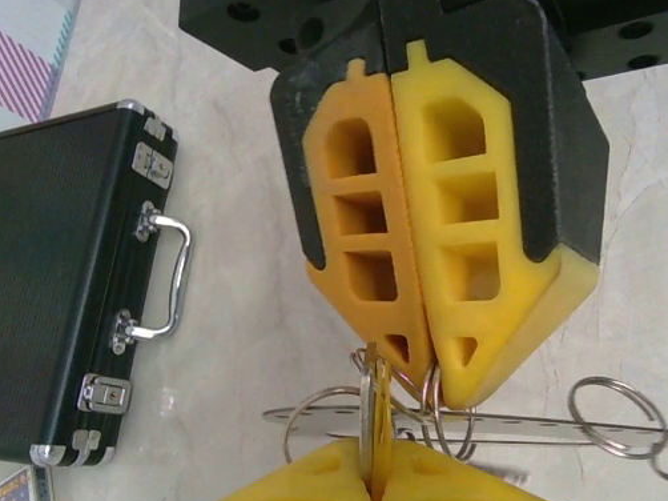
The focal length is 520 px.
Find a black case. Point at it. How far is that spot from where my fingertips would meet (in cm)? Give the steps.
Where the fingertips would meet: pixel (377, 472), depth ≈ 9.3 cm
Black case: pixel (53, 252), depth ≈ 41.5 cm
Forward = object depth − fingertip depth = 41.5 − 9.3 = 32.2 cm
Right of the fingertips ≈ -25.6 cm
Down from the fingertips ≈ -5.3 cm
Total distance = √(forward² + right² + down²) = √(32.2² + (-25.6)² + (-5.3)²) = 41.5 cm
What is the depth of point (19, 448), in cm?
36.4
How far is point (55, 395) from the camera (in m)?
0.367
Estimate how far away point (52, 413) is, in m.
0.363
